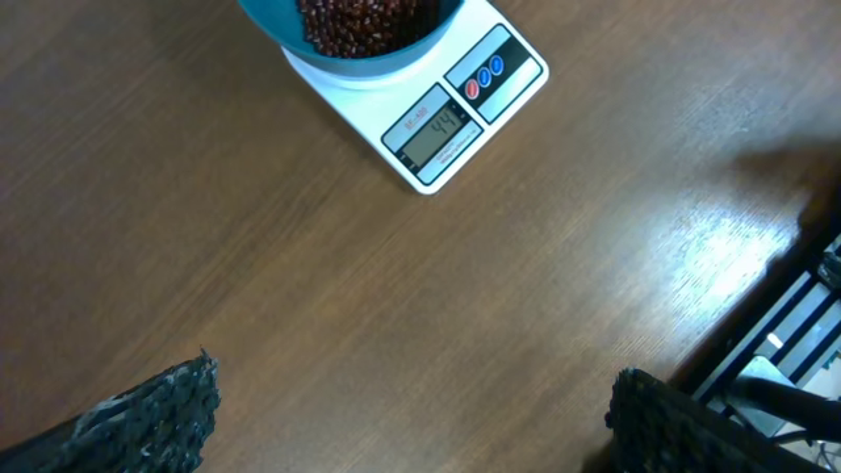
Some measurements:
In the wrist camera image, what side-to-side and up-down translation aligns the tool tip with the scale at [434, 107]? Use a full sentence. The end effector points straight at the scale at [434, 107] after shifting 10mm to the right and 14mm up.
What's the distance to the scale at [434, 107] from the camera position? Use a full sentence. Relative to the camera, the scale at [434, 107] sits at a depth of 349mm.
